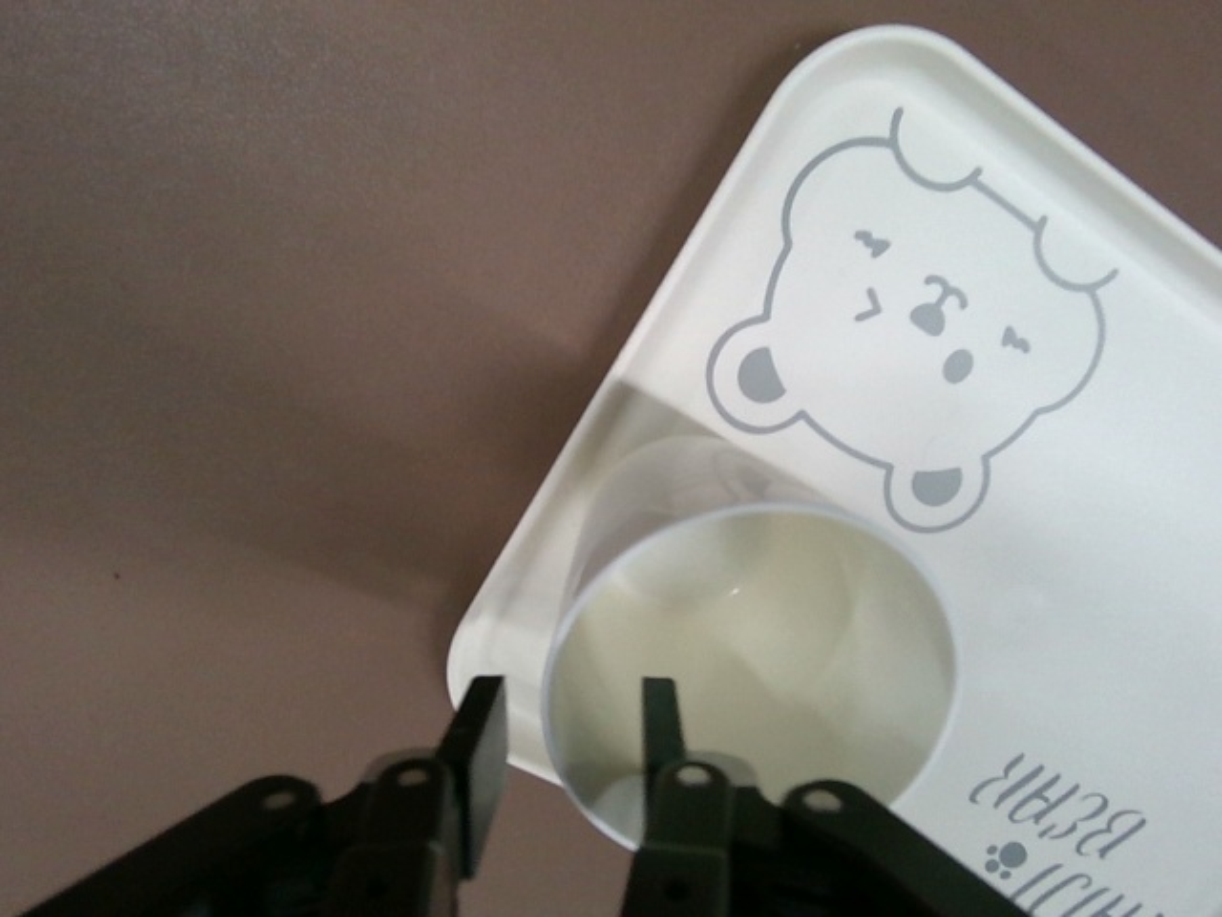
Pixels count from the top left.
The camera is 20.0 centimeters above the table.
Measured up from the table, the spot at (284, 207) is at 0.0 centimeters.
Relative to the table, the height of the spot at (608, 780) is 8.4 centimeters.
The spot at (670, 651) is 2.5 centimeters above the table.
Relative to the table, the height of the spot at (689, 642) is 2.1 centimeters.
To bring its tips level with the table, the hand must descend 5.8 centimeters.
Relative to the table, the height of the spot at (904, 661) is 7.1 centimeters.
